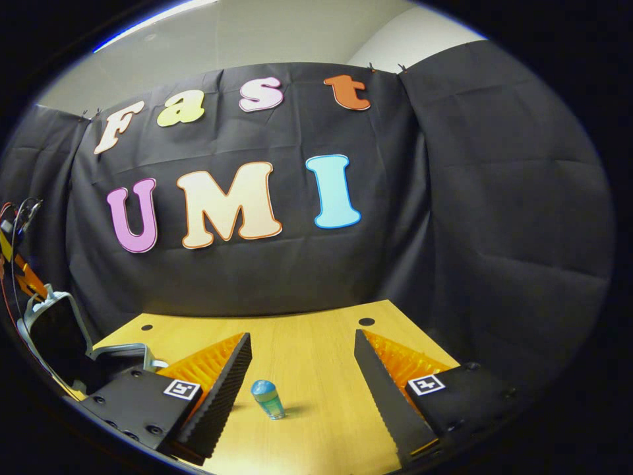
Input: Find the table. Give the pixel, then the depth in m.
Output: <314, 343>, 0.552 m
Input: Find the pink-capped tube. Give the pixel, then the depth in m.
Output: Not found.
